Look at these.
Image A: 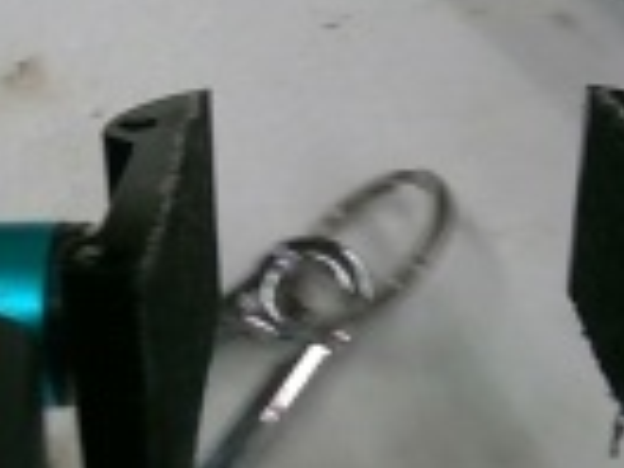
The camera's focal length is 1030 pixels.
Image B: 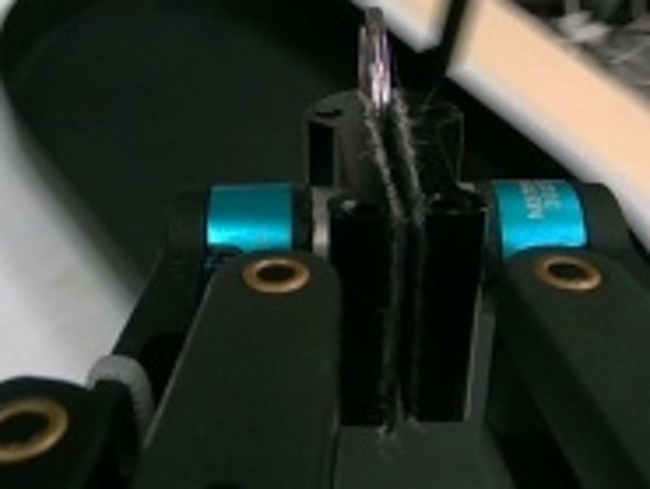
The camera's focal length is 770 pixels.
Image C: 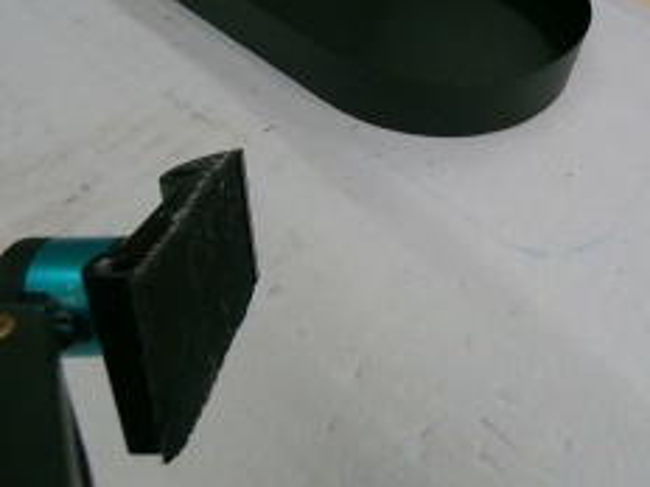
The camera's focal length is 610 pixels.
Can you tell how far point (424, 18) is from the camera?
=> approx. 31.4 cm
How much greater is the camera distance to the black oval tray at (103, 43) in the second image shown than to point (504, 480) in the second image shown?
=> approx. 25.0 cm
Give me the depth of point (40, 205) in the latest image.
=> approx. 24.0 cm
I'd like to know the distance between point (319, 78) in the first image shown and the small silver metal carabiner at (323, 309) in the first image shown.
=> approx. 4.6 cm
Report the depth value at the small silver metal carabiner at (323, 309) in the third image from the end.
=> approx. 15.7 cm
